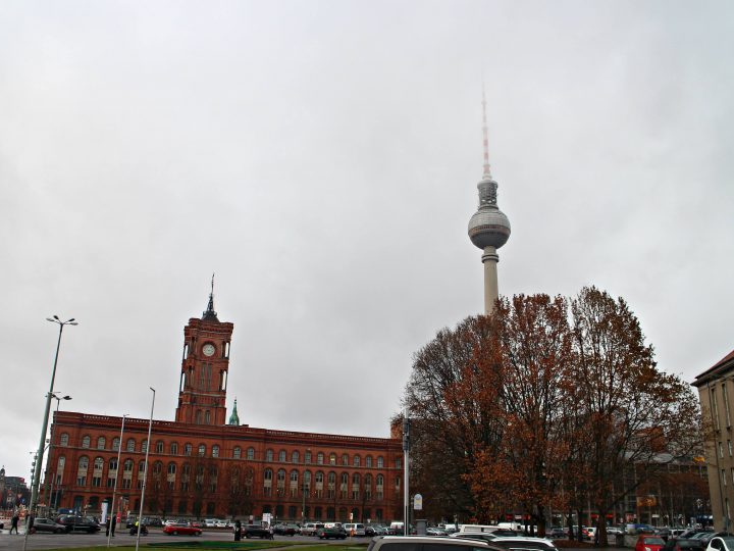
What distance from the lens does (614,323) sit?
38766 millimetres

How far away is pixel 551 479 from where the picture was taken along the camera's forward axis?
37264mm

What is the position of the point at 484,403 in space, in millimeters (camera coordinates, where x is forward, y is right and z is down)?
(40320, 7072, 7689)

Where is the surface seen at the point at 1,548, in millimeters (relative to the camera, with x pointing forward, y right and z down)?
(32727, -17705, 13222)

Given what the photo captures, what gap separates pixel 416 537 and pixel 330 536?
187 feet

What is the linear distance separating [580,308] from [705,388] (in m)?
32.6

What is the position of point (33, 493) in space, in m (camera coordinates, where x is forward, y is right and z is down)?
(35.35, -17.48, 11.40)

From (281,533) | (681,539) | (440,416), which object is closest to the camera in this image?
(681,539)

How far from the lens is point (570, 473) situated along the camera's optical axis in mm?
37286

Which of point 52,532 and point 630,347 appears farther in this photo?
point 52,532

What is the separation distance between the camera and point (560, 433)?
1505 inches

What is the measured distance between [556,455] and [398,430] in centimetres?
2616

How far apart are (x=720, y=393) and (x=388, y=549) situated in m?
58.2

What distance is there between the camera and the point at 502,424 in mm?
40156

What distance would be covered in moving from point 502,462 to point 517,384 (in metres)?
4.66

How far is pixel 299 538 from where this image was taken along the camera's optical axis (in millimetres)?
64733

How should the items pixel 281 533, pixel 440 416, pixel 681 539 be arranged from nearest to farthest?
pixel 681 539
pixel 440 416
pixel 281 533

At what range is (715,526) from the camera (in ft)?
200

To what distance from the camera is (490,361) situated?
39725mm

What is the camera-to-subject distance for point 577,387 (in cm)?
3831

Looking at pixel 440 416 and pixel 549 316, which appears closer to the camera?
pixel 549 316

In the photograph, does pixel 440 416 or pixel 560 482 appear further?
pixel 440 416

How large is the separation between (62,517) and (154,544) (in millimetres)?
26337
